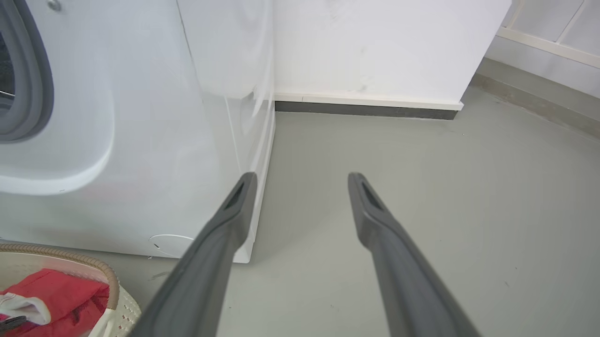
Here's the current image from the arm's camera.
Input: Find the distance between pixel (324, 33) and the camera.
Output: 691 millimeters
Input: What distance is the washing machine at (140, 140) from the camera at?
Output: 227 millimeters
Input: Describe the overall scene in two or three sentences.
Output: The view shows a smooth grey floor beside a white front-loading appliance that looks like a washing machine or dryer, with a white wall or panel behind it. A light-coloured basket holding red and white fabric sits in the lower left corner. Two grey gripper fingers reach into the view from the bottom.
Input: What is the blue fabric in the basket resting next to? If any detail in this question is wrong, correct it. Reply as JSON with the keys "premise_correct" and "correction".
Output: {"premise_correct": false, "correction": "The fabric in the basket is red and white, not blue; the basket is next to a white front-loading appliance."}
Input: Range to the dark baseboard at (366, 109)?
Output: 854 millimeters
